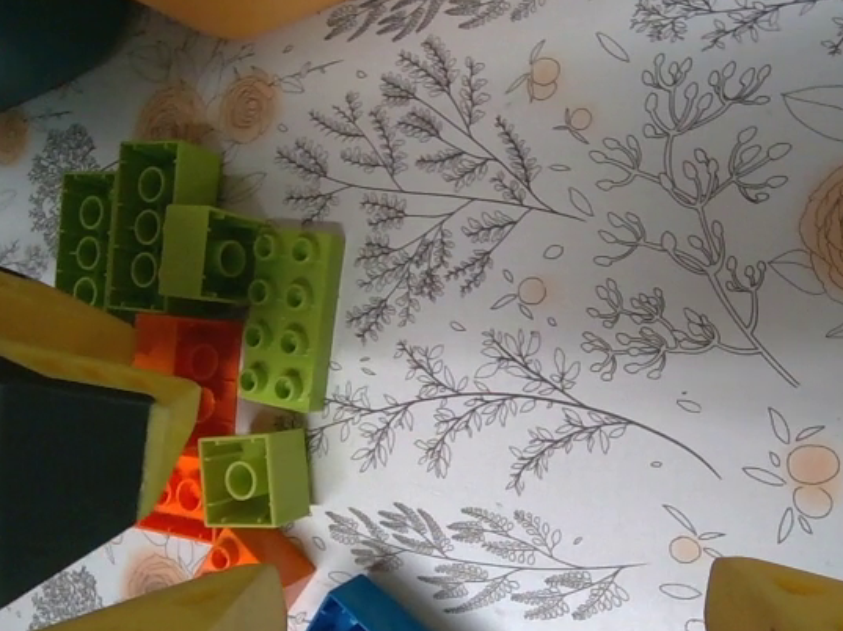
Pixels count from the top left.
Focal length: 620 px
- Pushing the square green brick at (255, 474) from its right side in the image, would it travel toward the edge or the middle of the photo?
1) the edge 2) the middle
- 1
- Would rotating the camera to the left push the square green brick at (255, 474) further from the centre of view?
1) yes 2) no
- 2
